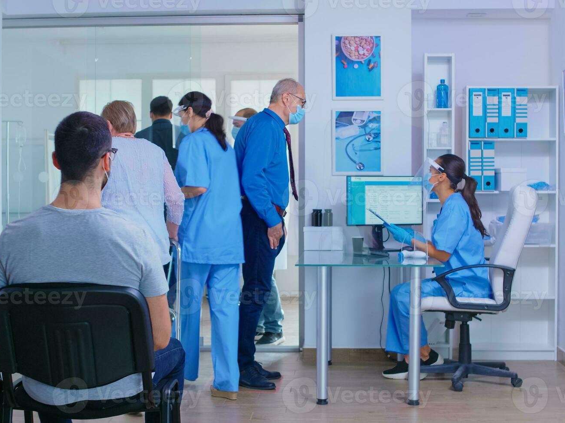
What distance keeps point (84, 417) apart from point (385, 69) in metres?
3.09

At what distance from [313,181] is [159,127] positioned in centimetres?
113

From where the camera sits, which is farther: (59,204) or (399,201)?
(399,201)

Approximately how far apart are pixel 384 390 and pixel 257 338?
126cm

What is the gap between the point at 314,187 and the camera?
4.16 m

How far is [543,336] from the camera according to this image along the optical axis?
14.4 ft

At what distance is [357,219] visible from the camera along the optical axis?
3903 mm

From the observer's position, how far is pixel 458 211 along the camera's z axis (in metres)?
3.51

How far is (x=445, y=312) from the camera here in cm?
355

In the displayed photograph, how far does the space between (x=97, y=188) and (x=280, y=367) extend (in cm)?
256

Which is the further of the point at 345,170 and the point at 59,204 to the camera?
the point at 345,170

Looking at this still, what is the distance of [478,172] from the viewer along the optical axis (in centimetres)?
417

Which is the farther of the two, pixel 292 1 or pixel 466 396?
pixel 292 1

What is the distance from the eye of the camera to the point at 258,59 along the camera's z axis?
14.1 feet

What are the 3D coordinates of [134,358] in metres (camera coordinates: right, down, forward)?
(-0.40, 0.40, 1.69)

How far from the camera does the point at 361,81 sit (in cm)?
411

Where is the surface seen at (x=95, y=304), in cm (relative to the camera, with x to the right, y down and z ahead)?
(-48, 24, 159)

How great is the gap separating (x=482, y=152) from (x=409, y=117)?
54 cm

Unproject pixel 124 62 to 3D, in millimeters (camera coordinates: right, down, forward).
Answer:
(-1111, -1049, 4341)

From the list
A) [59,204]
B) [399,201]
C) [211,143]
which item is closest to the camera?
[59,204]

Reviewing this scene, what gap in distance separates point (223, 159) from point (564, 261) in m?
2.36

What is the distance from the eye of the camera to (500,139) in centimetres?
417

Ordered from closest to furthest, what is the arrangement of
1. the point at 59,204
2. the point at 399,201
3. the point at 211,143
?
the point at 59,204, the point at 211,143, the point at 399,201
